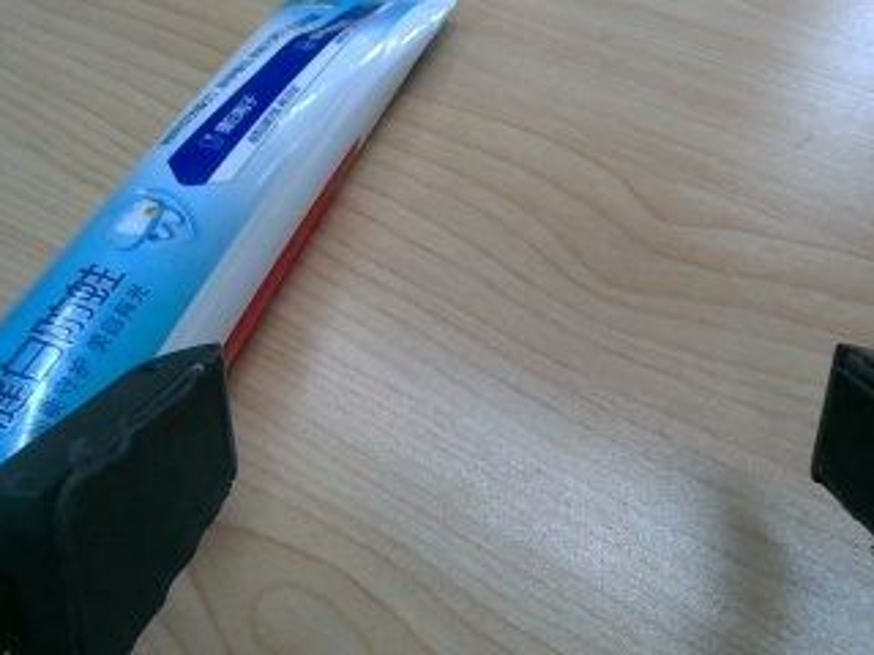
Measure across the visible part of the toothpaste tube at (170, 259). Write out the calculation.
Actual size ≈ 3.7 cm
Edges: (107, 203), (250, 329)
Apparent size = √((250 - 107)² + (329 - 203)²) = 191 px
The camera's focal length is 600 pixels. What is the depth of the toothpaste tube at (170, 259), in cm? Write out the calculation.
Depth = focal length · actual size / apparent size = 600 · 3.7 / 191 = 11.6 cm
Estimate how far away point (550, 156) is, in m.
0.166
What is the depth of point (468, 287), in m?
0.143
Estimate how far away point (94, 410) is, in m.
0.069
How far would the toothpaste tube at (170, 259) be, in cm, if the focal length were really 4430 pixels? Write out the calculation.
Depth = focal length · actual size / apparent size = 4430 · 3.7 / 191 = 85.8 cm
